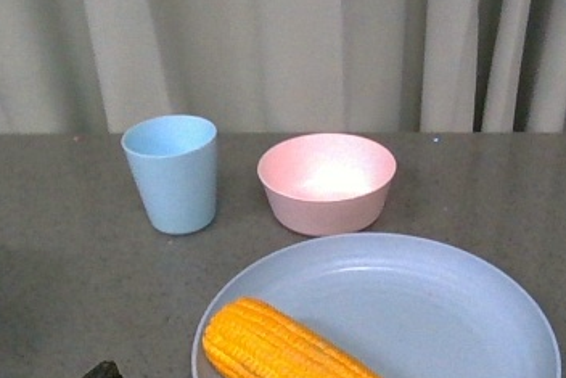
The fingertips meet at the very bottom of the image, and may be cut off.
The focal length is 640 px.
fingertip plane to the cup at (174, 168) - 39 centimeters.
the corn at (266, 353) horizontal offset from tool tip - Left 5 centimeters.
the cup at (174, 168) lateral offset from jaws - Left 14 centimeters.
